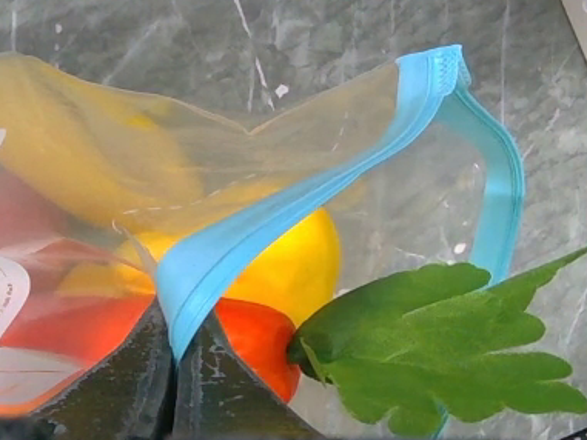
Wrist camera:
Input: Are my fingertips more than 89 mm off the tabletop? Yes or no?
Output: yes
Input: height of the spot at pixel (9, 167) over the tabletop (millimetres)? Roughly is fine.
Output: 23 mm
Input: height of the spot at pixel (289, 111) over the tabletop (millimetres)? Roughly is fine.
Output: 0 mm
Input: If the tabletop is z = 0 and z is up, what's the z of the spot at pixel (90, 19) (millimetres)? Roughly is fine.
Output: 0 mm
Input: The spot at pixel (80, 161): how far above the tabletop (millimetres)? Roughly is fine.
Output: 23 mm
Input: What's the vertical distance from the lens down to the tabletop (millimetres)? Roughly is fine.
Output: 365 mm
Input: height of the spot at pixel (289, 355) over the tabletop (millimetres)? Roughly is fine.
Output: 153 mm
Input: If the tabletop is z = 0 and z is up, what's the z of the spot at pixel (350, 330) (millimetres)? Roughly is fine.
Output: 166 mm
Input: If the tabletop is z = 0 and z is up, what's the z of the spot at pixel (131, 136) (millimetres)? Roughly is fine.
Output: 16 mm
